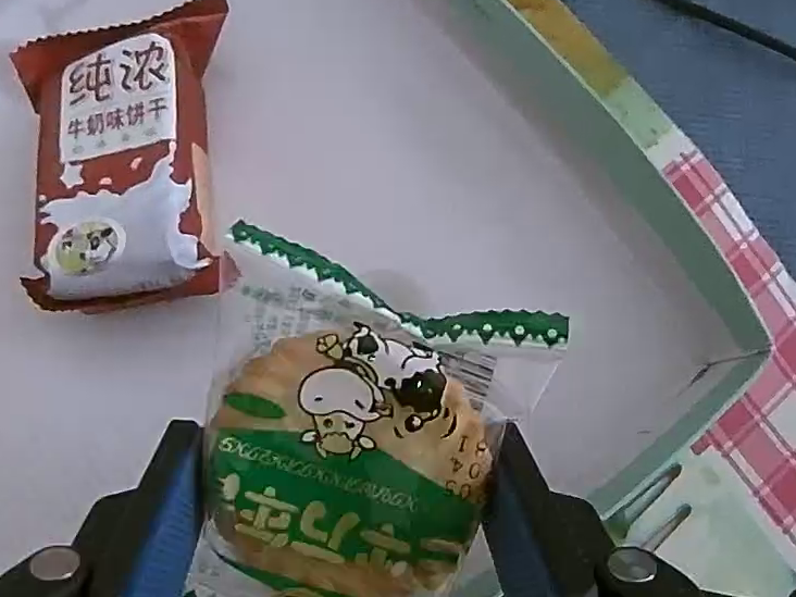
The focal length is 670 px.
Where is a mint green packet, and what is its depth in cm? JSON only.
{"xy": [350, 448], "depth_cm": 10.0}
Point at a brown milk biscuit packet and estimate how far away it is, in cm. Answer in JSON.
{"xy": [120, 174], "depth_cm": 15.3}
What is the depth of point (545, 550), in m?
0.079
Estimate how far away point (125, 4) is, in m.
0.197
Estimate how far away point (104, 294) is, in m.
0.152
